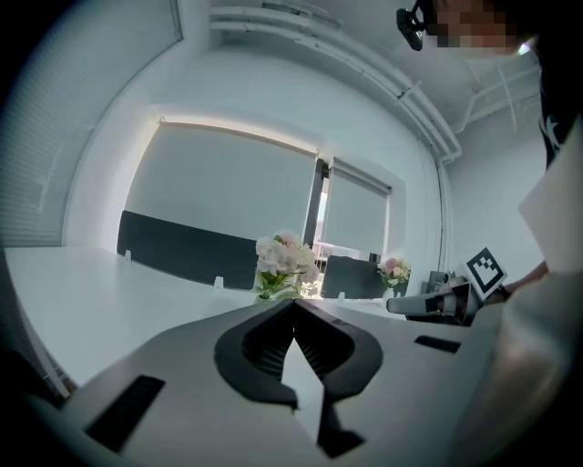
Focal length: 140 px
<question>closer to camera: the spot at <351, 243> or the spot at <394, 280>?</question>
<answer>spot at <394, 280></answer>
<question>closer to camera: the spot at <406, 314> or the spot at <345, 200>?</question>
<answer>spot at <406, 314></answer>
<question>closer to camera: the spot at <352, 156> or the spot at <354, 250>?</question>
<answer>spot at <352, 156></answer>
<question>The spot at <313, 247> — depth (meters)? Just the number.</question>
<answer>0.990</answer>
